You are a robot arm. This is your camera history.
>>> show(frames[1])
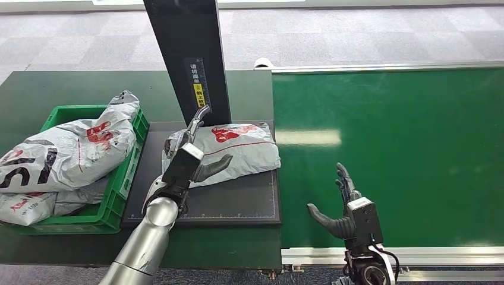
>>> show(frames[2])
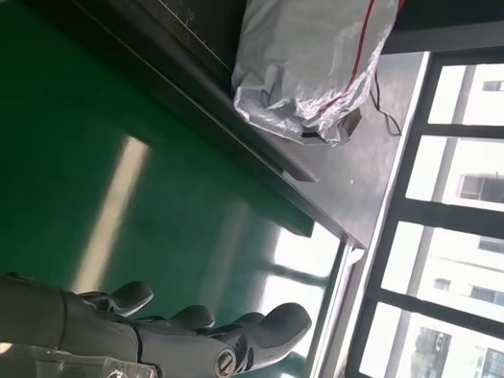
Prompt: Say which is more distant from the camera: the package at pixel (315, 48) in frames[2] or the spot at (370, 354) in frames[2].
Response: the spot at (370, 354) in frames[2]

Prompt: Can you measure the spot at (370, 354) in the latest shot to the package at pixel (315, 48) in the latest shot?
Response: 1869 mm

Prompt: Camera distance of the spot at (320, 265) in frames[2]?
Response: 631 mm

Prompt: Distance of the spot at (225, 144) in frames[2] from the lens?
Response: 379 mm

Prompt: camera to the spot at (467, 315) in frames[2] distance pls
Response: 1754 mm

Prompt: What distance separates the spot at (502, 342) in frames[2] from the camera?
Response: 1697 mm

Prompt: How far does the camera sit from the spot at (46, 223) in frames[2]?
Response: 274 mm

